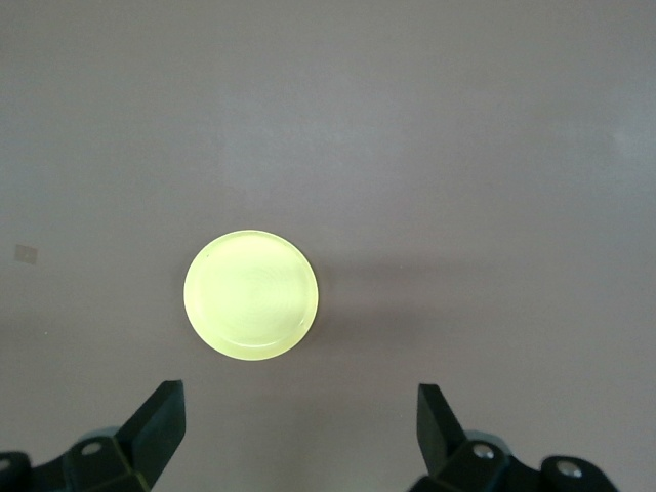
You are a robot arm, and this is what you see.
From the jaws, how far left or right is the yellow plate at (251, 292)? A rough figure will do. 10 cm to the left
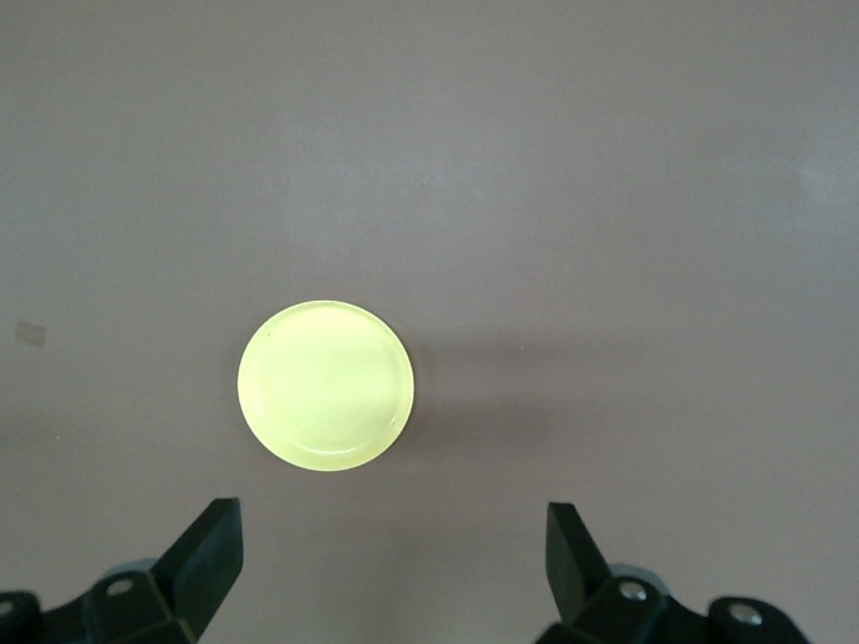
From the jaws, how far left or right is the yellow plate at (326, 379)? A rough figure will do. 10 cm to the left
